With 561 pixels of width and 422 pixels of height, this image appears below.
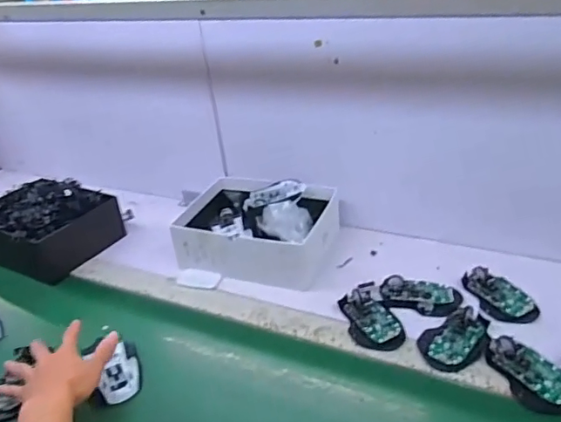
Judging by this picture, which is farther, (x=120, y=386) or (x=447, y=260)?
(x=447, y=260)

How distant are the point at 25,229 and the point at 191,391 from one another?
43.0 cm

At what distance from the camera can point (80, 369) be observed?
59.6 centimetres

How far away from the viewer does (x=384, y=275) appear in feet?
2.648

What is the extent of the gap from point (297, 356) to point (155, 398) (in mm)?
188

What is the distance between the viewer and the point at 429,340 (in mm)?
672

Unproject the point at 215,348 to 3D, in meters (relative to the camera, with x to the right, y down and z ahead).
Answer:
(-0.089, 0.189, 0.698)

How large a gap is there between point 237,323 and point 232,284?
0.303ft

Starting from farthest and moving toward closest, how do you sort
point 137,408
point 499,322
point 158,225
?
point 158,225
point 499,322
point 137,408

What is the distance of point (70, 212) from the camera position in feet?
2.947

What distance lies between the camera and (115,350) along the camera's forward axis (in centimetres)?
66.1

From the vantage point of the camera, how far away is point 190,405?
2.047 feet

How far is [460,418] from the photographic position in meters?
0.586

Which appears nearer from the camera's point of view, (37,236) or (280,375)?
(280,375)

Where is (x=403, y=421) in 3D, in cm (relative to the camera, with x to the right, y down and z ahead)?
(14.4, 24.6, 59.4)

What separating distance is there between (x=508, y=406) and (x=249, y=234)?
17.55 inches

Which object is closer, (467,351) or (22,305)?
(467,351)

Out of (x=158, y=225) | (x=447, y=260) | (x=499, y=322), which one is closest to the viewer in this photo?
(x=499, y=322)

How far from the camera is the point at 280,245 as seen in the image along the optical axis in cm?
76.6

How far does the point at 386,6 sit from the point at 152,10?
0.407m

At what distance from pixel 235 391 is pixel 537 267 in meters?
0.495

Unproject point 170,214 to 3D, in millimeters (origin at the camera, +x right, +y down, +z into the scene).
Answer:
(-227, 8, 1048)

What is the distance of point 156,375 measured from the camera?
0.666 m
